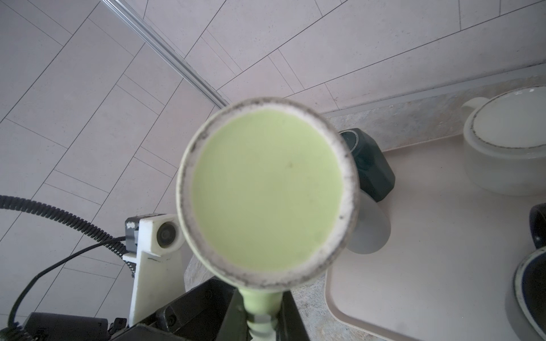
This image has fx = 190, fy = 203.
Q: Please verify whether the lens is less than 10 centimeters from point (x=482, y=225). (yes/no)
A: No
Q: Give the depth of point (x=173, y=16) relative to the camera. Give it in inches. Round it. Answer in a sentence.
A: Seen from the camera, point (x=173, y=16) lies at a depth of 20 inches.
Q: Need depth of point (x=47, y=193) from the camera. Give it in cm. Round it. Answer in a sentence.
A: The distance from the camera to point (x=47, y=193) is 51 centimeters.
